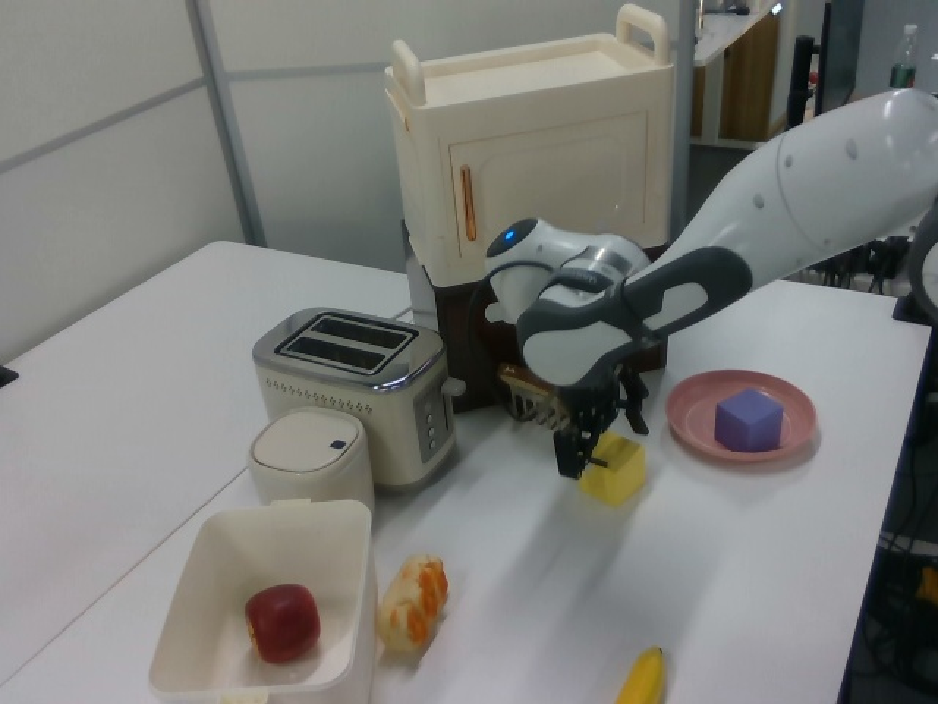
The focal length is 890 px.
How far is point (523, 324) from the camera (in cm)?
87.8
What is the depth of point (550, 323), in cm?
85.3
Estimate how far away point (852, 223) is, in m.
0.68
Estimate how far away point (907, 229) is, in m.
0.68
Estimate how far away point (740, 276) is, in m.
0.74
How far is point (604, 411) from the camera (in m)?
1.08
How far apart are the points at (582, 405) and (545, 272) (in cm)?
18.4
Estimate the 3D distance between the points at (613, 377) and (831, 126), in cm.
43.9
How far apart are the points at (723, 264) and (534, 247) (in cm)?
24.8
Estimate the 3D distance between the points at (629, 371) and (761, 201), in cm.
41.3
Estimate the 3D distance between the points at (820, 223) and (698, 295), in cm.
11.4
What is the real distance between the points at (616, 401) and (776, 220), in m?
0.41
